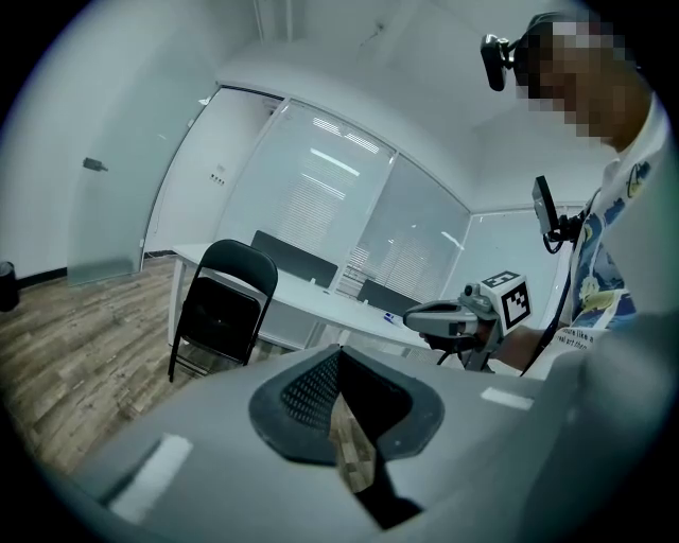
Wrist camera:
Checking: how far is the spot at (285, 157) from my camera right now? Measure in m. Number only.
1.24

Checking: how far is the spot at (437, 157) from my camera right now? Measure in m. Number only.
1.48

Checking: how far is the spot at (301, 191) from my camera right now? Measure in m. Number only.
1.32

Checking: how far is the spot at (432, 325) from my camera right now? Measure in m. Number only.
0.20

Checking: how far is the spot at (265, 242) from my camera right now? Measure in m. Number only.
1.31

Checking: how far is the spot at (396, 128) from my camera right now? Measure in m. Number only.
1.35

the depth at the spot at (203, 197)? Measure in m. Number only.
2.12

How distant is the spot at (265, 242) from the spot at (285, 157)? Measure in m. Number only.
0.80

